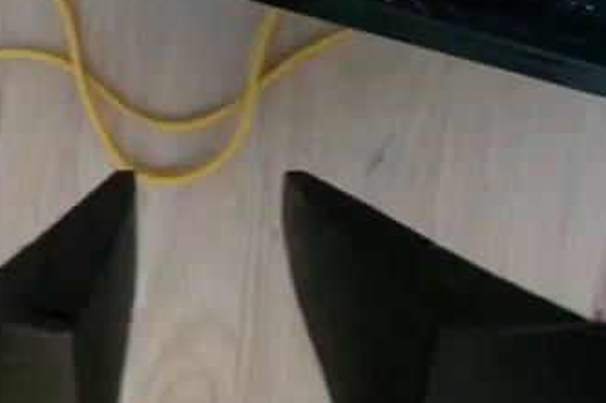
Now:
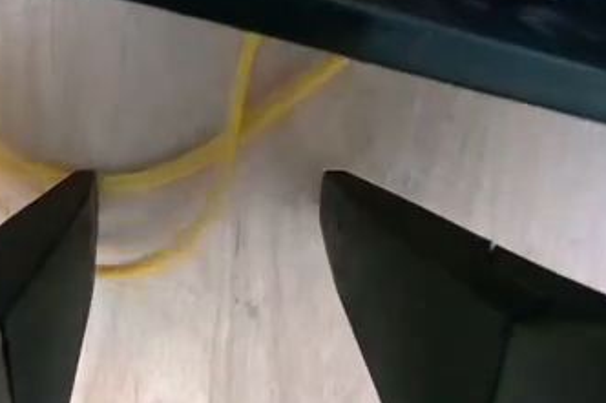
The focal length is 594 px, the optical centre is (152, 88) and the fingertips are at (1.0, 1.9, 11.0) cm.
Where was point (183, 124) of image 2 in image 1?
[222, 74]
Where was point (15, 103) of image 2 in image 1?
[109, 58]
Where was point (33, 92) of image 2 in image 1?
[123, 51]
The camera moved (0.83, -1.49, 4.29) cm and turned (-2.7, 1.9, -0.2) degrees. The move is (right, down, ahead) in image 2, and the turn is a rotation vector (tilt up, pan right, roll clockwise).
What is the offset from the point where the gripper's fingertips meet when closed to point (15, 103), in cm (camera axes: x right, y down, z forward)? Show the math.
In image 1: (109, 58)
Lens distortion: small
With the camera's turn undone = (109, 58) rotated by (2.7, -1.9, 0.2) degrees = (89, 30)
Disparity in x = 89 − 15 = 74 px
Pixels from centre = 89 − 152 = -63 px
Depth = (focal length × move right − pixels from centre × move ahead) ÷ disparity = (594 × 0.83 − (-63) × 4.29) ÷ 74 = (493.02 − (-270.27)) ÷ 74 = 763.29 ÷ 74 = 10.3 cm
Right of the camera = (x − centre x) × depth ÷ focal length = (15 − 152) × 10.3 ÷ 594 = -2.4 cm
Down from the camera = (y − centre y) × depth ÷ focal length = (103 − 88) × 10.3 ÷ 594 = 0.3 cm
From the fingertips = (right, down, depth) − fingertips = (-2.4, 0.3, 10.3) − (1.0, 1.9, 11.0) = (-3.4, -1.6, -0.7) cm
If I closed now, would that point be between the fingertips? maybe
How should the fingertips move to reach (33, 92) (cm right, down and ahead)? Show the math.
In image 1: (123, 51)
Lens distortion: small
With the camera's turn undone = (123, 51) rotated by (2.7, -1.9, 0.2) degrees = (103, 23)
Disparity in x = 103 − 33 = 70 px
Pixels from centre = 103 − 152 = -49 px
Depth = (focal length × move right − pixels from centre × move ahead) ÷ disparity = (594 × 0.83 − (-49) × 4.29) ÷ 70 = (493.02 − (-210.21)) ÷ 70 = 703.23 ÷ 70 = 10.0 cm
Right of the camera = (x − centre x) × depth ÷ focal length = (33 − 152) × 10.0 ÷ 594 = -2.0 cm
Down from the camera = (y − centre y) × depth ÷ focal length = (92 − 88) × 10.0 ÷ 594 = 0.1 cm
From the fingertips = (right, down, depth) − fingertips = (-2.0, 0.1, 10.0) − (1.0, 1.9, 11.0) = (-3.0, -1.8, -1.0) cm
If I closed now, would that point be between the fingertips? no
